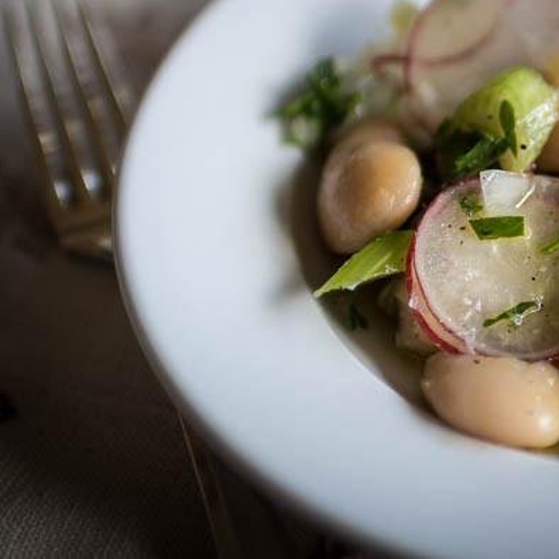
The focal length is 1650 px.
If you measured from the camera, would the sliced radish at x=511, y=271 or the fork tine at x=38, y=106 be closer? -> The sliced radish
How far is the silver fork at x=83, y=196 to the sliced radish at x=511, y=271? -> 0.096 meters
